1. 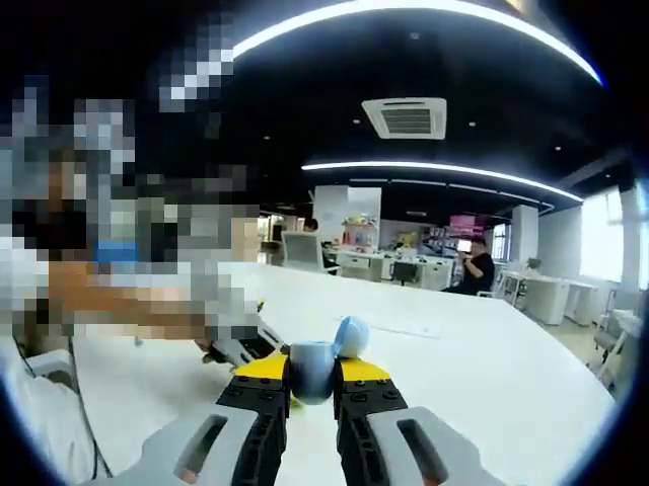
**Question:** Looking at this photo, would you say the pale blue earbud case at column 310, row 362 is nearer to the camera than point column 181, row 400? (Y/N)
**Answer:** Y

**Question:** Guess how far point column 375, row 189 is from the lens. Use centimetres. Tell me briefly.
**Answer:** The depth of point column 375, row 189 is 415.3 cm.

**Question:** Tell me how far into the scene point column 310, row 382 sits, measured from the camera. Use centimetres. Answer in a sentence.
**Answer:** The range from the camera to point column 310, row 382 is 8.9 cm.

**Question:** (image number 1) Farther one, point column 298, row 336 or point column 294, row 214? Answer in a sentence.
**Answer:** Of point column 298, row 336 and point column 294, row 214, the more distant from the viewpoint is point column 294, row 214.

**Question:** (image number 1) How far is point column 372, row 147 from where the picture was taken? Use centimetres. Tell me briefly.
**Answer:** Point column 372, row 147 sits 317.1 cm from the camera.

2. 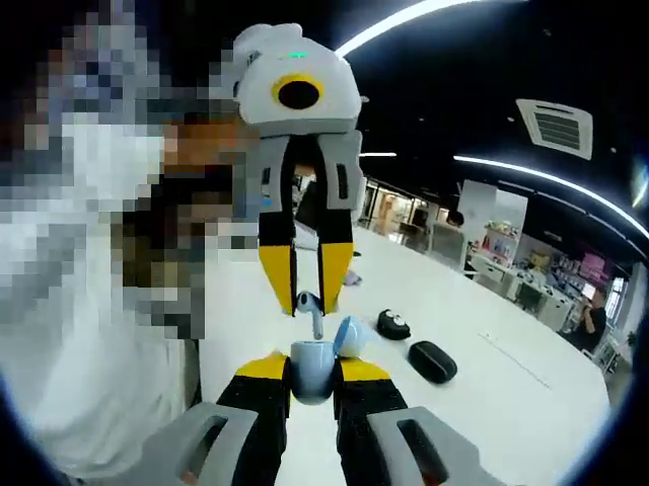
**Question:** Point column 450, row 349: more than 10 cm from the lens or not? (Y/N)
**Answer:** Y

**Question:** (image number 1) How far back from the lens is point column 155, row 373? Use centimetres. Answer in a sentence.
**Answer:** By my estimate, point column 155, row 373 is 21.9 cm from the camera.

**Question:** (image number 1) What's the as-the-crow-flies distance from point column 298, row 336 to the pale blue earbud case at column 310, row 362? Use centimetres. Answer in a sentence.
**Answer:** From point column 298, row 336 to the pale blue earbud case at column 310, row 362 it is 36.8 cm.

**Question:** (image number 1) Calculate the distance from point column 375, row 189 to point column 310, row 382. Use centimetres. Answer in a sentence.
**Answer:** The direct distance between point column 375, row 189 and point column 310, row 382 works out to 448.7 cm.

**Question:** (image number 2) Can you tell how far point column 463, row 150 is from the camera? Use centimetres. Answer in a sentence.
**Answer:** Along the camera's viewing axis, point column 463, row 150 is 291.1 cm out.

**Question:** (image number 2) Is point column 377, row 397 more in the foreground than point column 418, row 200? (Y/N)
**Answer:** Y

